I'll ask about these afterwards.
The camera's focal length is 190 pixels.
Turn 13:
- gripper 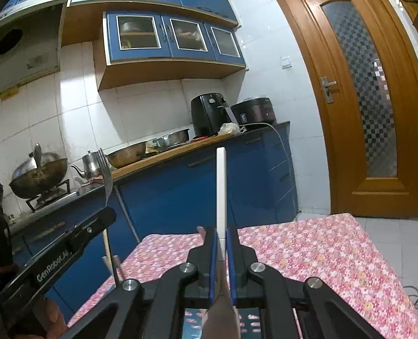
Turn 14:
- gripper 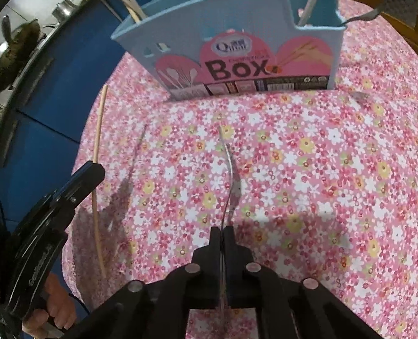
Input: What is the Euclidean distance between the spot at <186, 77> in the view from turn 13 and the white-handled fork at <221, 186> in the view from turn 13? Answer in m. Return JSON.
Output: {"estimate_m": 1.398}
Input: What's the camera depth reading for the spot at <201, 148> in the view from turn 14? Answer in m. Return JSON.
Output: {"estimate_m": 0.169}
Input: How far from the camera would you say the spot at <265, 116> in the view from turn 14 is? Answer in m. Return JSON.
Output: {"estimate_m": 0.154}
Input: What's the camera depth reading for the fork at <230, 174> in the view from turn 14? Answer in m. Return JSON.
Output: {"estimate_m": 0.150}
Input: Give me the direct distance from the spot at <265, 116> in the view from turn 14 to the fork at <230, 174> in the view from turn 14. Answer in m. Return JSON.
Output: {"estimate_m": 0.061}
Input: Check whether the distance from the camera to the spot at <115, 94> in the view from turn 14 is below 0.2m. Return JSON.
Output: {"estimate": false}
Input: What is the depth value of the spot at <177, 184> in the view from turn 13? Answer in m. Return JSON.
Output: {"estimate_m": 0.713}
